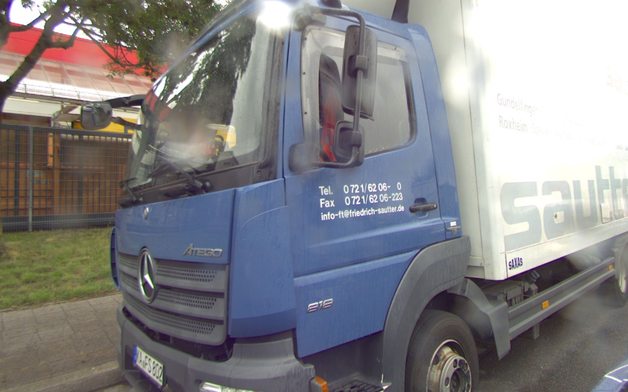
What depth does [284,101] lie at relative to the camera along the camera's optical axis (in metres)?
1.65

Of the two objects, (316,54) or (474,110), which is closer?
(316,54)

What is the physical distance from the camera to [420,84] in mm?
2438

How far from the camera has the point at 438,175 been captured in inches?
96.1

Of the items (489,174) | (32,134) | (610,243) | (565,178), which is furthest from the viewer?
(32,134)

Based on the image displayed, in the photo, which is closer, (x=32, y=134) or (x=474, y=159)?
(x=474, y=159)

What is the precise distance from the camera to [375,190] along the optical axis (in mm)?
2042

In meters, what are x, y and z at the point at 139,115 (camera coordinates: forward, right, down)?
(3.07, -1.40, -0.62)

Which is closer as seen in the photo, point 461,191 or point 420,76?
point 420,76

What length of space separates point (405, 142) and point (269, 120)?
1024mm

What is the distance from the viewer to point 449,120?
2.80m

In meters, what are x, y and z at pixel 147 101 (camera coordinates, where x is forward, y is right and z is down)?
(3.11, -1.35, -0.74)

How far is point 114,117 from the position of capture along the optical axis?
311 centimetres

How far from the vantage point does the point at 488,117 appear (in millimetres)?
2605

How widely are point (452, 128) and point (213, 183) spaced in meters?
1.80

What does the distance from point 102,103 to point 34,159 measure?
8.32 meters

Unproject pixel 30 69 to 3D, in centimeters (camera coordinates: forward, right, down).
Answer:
(655, -489, -211)

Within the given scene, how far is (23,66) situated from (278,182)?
705cm

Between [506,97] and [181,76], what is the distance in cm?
224

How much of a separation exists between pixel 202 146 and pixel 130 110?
1.55 metres

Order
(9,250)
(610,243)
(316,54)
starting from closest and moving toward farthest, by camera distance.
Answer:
(316,54) → (610,243) → (9,250)

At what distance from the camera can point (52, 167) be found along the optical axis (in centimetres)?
936

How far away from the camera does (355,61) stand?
182 centimetres
